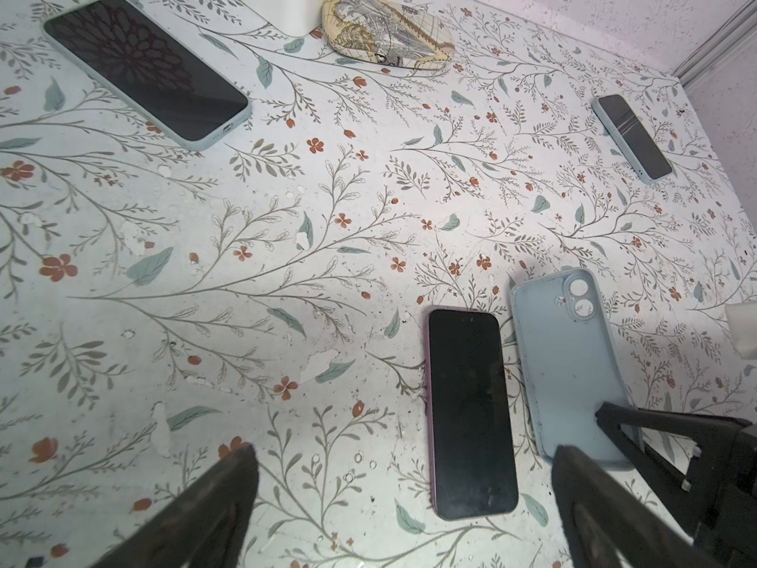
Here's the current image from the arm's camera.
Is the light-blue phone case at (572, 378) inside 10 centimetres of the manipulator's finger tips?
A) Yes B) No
B
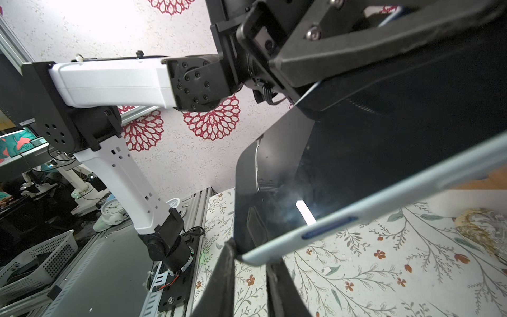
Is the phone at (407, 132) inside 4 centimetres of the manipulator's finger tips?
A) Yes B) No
B
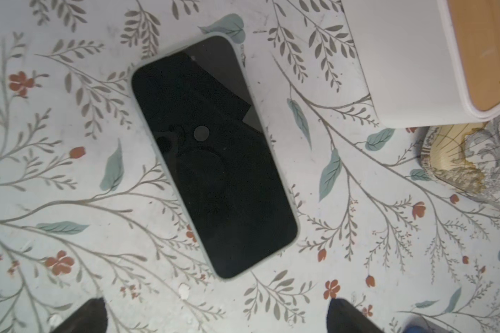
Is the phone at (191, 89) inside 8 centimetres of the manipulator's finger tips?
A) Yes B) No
B
